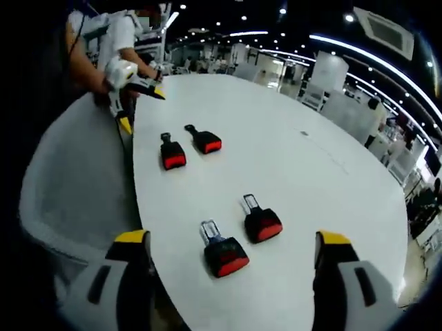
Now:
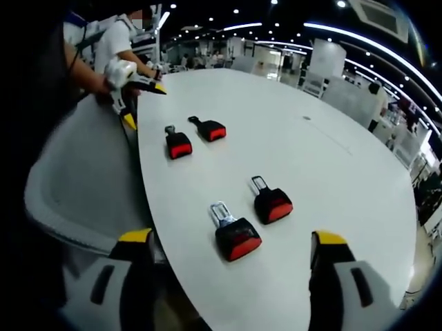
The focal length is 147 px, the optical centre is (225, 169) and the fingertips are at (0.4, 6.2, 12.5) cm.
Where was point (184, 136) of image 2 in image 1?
[179, 146]
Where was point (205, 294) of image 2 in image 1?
[194, 308]
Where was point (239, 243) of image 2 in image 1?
[228, 261]
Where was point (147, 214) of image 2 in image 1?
[138, 226]
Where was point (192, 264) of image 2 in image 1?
[181, 278]
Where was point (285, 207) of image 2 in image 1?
[275, 227]
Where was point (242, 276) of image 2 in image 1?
[230, 292]
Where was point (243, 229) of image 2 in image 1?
[231, 249]
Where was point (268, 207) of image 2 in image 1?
[258, 226]
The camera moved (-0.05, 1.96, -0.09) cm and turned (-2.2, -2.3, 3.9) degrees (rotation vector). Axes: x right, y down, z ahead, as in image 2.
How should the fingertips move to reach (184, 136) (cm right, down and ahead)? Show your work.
In image 1: (179, 146)
Lens distortion: small
Without the rotation = (179, 146) rotated by (2.2, 2.3, -3.9) degrees = (183, 143)
Disparity in y = 143 - 136 = 7 px, too small to triangulate
Estimated depth ≈ 31.4 cm
Right of the camera ≈ -9.1 cm
Down from the camera ≈ -7.5 cm
Offset = (right, down, depth) - fingertips = (-9.1, -7.5, 31.4) - (0.4, 6.2, 12.5) = (-9.5, -13.7, 18.9) cm
Between the fingers? no
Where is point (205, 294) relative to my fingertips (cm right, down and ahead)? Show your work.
In image 1: (194, 308)
Lens distortion: too large to triangulate
Estimated depth ≈ 13.3 cm
Right of the camera ≈ -2.5 cm
Down from the camera ≈ 15.8 cm
Offset = (right, down, depth) - fingertips = (-2.5, 15.8, 13.3) - (0.4, 6.2, 12.5) = (-2.9, 9.6, 0.8) cm
Between the fingers? no
